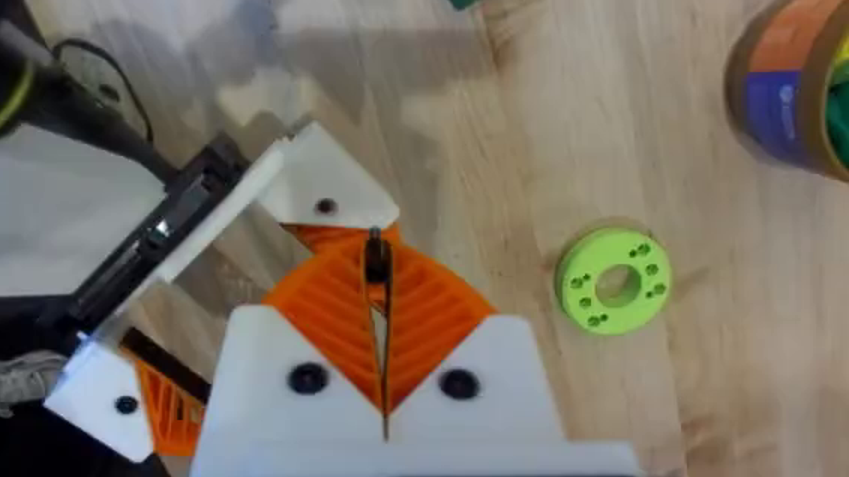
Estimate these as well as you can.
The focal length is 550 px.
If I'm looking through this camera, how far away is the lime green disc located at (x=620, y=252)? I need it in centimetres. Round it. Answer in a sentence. The lime green disc located at (x=620, y=252) is at a depth of 42 centimetres.
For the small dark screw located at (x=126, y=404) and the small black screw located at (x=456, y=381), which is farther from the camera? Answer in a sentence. Of the small dark screw located at (x=126, y=404) and the small black screw located at (x=456, y=381), the one farther from the camera is the small dark screw.
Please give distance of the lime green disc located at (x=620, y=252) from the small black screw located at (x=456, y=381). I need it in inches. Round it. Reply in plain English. Straight-line distance, the lime green disc located at (x=620, y=252) to the small black screw located at (x=456, y=381): 13 inches.
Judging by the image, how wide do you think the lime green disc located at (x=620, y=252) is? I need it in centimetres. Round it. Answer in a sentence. A gripper closing on the lime green disc located at (x=620, y=252) needs an opening of about 9 centimetres.
